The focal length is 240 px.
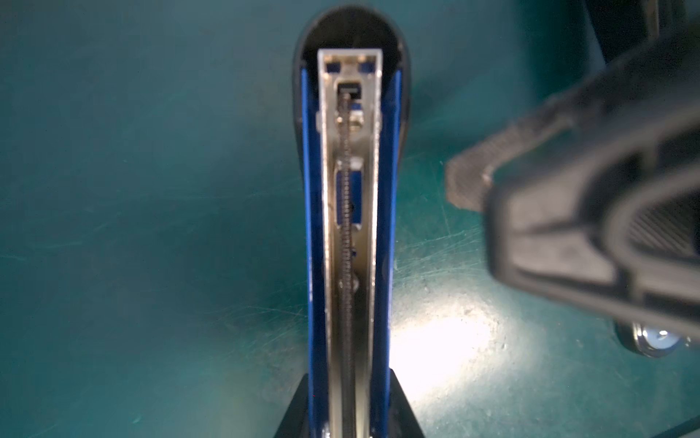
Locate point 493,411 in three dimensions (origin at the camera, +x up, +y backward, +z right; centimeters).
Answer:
(-9.6, -14.2, 8.6)

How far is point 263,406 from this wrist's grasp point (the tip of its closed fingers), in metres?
0.063

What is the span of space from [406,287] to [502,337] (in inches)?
2.51

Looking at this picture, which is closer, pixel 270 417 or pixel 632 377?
pixel 270 417

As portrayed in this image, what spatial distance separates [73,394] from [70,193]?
0.296ft

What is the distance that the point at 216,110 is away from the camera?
0.114m

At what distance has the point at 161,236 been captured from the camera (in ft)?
0.382

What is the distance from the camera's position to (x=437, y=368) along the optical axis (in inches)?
5.37

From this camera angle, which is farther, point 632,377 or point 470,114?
point 632,377

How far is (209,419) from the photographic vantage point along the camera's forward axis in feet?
0.413

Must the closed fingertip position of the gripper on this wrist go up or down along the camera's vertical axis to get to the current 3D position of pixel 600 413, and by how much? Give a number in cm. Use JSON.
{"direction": "down", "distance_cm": 5.1}

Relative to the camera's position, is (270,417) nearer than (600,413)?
Yes

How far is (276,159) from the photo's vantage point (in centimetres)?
11.9

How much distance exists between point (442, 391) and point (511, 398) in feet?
0.142

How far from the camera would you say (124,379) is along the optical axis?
0.120 metres

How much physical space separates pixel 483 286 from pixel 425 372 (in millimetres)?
55

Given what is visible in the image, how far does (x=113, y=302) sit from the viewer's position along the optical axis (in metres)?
0.117

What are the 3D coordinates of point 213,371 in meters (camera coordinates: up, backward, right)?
(-0.064, -0.124, -0.067)

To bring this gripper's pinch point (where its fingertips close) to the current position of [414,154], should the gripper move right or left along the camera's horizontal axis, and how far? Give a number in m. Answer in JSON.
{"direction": "right", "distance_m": 0.036}

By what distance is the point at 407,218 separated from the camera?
128 mm

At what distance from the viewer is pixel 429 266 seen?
13.1 cm

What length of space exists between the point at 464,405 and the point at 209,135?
0.190 m

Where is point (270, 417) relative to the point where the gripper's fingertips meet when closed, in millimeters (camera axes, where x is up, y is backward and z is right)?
(-38, -35, -39)

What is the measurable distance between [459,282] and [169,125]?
16.1 centimetres

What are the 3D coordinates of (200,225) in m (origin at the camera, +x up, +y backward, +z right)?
(0.004, -0.118, -0.070)
